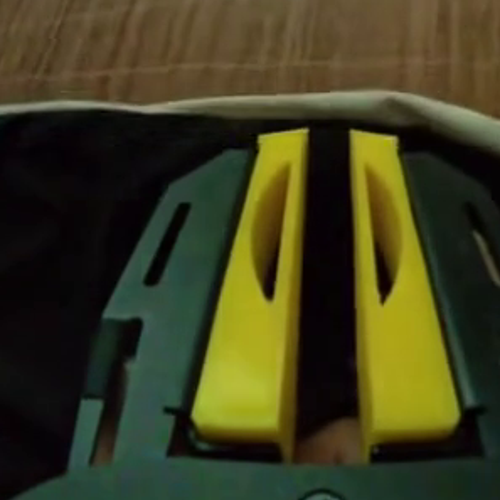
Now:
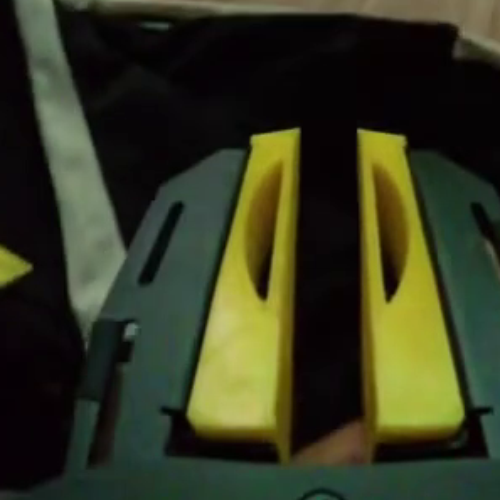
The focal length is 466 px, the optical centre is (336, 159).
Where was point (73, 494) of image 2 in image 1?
on the gripper
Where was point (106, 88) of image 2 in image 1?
[44, 231]
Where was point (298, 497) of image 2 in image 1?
on the gripper
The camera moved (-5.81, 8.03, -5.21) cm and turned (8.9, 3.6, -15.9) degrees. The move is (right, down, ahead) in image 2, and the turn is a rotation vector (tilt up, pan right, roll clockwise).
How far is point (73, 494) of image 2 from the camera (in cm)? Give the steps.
In image 1: it moves with the camera, so can't triangulate
Estimated depth: about 4.3 cm
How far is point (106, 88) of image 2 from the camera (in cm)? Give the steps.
In image 1: (44, 231)
Lens distortion: too large to triangulate
Estimated depth: about 30.3 cm
